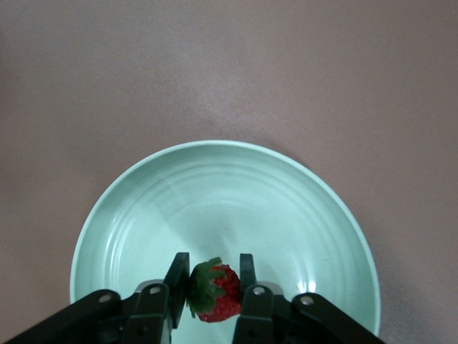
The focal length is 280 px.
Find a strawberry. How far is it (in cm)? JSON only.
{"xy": [213, 297], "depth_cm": 13.2}
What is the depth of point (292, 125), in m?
0.197
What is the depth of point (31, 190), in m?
0.224
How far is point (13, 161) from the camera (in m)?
0.227
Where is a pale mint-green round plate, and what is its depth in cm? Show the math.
Pixel: (207, 200)
Edges: (89, 214), (367, 244)
Apparent size = √((367 - 89)² + (244 - 214)²) = 280 px
True size ≈ 18.0 cm
Depth = focal length × true size / apparent size = 280 × 18.0 / 280 = 18.0 cm
